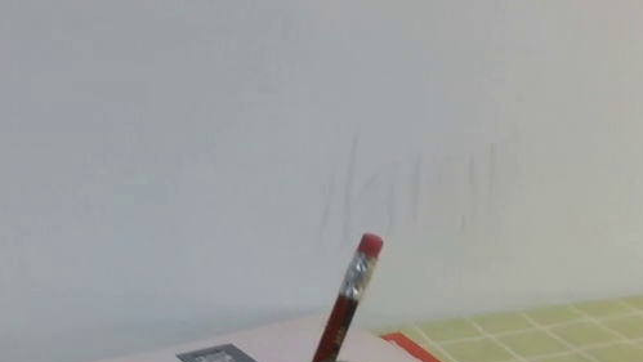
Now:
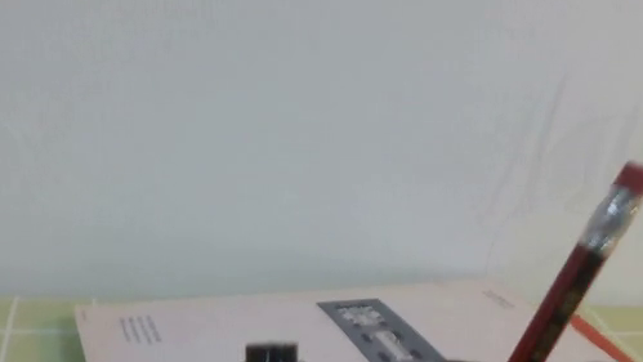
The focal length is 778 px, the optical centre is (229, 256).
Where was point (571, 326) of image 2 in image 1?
[392, 343]
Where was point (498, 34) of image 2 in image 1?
[294, 107]
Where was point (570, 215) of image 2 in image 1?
[382, 249]
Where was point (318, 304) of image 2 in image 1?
[177, 356]
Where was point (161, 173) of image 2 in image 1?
[19, 258]
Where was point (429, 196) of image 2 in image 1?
[262, 248]
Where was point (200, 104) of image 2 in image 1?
[47, 193]
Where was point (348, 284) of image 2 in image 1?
[205, 334]
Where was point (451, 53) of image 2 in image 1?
[259, 126]
